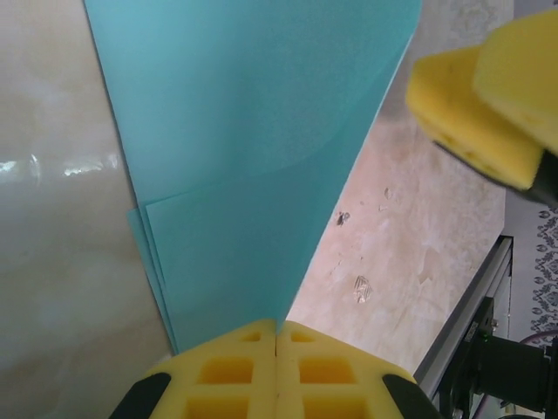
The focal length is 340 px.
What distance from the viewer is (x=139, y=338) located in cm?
8.8

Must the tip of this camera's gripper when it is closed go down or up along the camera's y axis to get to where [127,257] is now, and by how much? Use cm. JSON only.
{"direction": "up", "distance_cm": 2.3}

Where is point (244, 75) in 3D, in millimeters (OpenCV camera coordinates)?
(-8, -40, 101)

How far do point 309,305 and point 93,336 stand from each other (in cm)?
8.8

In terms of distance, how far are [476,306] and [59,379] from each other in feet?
1.483

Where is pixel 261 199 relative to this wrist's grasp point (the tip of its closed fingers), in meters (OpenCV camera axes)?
(-0.005, -0.038, 0.014)

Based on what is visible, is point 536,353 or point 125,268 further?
point 536,353

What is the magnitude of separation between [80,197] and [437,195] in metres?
0.255

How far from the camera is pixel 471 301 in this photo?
1.279 ft

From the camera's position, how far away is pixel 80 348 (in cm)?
7.7

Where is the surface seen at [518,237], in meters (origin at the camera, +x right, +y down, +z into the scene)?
(0.433, 0.045, 0.600)

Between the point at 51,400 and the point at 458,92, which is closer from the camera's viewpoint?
the point at 51,400

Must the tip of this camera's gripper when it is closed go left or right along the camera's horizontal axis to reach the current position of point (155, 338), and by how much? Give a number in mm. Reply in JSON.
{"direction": "left", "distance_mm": 32}

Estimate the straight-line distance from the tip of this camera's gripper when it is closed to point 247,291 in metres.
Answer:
0.017

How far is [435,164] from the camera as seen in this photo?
10.07 inches

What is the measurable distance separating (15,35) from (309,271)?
11.6cm

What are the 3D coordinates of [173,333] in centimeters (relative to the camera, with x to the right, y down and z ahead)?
(-2.8, 3.4, 9.5)

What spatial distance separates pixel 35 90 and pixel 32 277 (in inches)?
1.48

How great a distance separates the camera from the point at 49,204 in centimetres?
7.1

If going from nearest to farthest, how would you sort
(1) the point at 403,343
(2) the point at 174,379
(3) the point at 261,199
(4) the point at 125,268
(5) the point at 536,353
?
1. (2) the point at 174,379
2. (4) the point at 125,268
3. (3) the point at 261,199
4. (1) the point at 403,343
5. (5) the point at 536,353

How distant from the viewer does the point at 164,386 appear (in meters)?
0.060

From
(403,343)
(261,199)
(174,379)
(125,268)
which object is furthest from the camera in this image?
(403,343)

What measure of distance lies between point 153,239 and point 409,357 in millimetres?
224

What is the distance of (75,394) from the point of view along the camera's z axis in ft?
0.254

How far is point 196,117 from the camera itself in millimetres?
90

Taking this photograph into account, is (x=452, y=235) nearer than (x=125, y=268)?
No

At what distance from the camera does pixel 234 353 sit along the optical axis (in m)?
0.072
